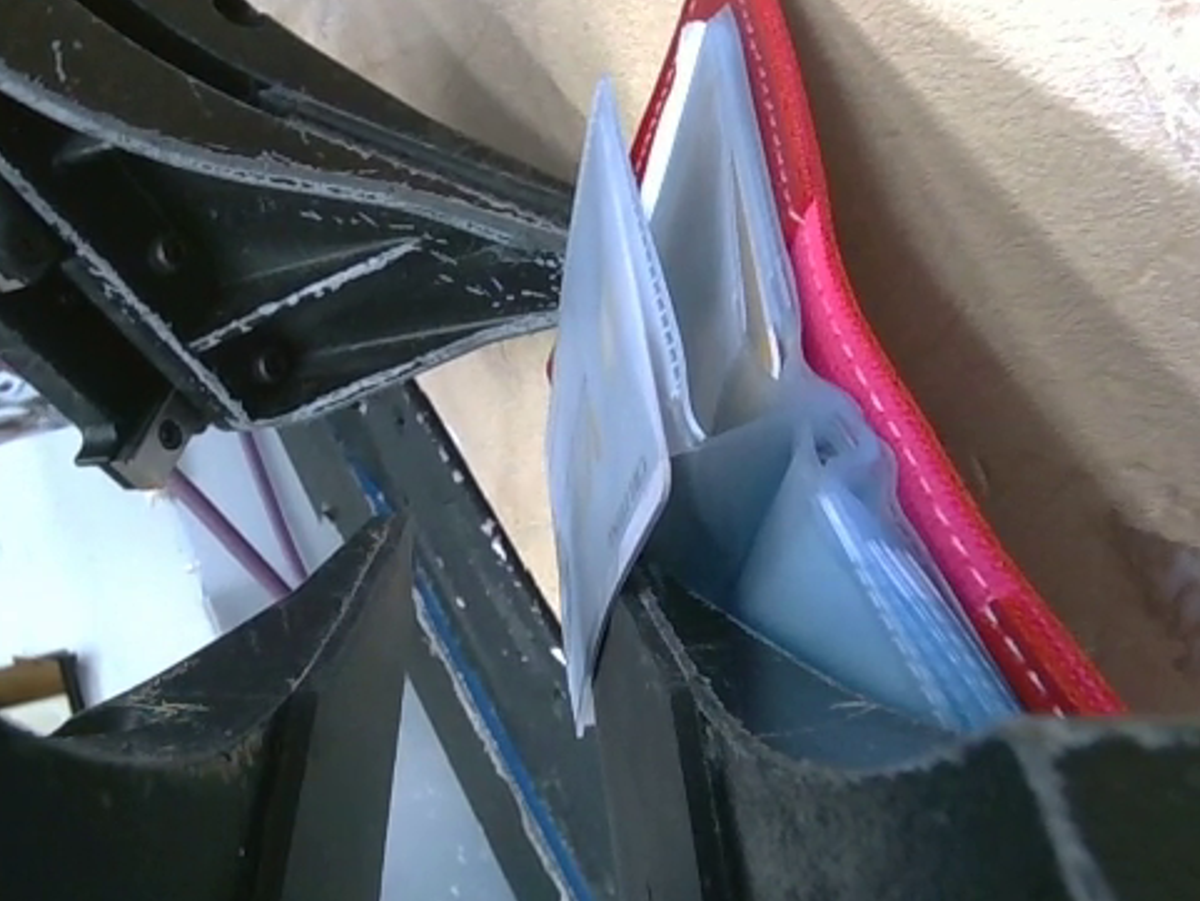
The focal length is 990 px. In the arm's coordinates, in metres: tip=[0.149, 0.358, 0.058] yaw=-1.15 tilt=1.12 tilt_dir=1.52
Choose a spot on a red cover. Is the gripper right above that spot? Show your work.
Red cover: pixel (934, 507)
Going straight down, the gripper lands at: (723, 466)
Error right in the image ≈ 0.060 m
Error up in the image ≈ 0.030 m (measured in the arm's xy plane; from this camera angle, the point appears below the landing spot)
Image right, in the arm's axes = (cos(yaw), sin(yaw)) = (cos(-1.15), sin(-1.15)) = (0.408, -0.913)
Image up, in the arm's axes = (-sin(yaw), cos(yaw)) = (0.913, 0.408)
Move = error right × image right + error up × image up = 0.060 × (0.408, -0.913) + 0.030 × (0.913, 0.408) = (0.052, -0.043) m
Goal = tip + move = (0.149, 0.358) + (0.052, -0.043) = (0.201, 0.315) m
Length of the move = √(0.052² + (-0.043)²) = 0.067 m
Lined up (within 0.02 m)? 0.067 ≥ 0.02, so no
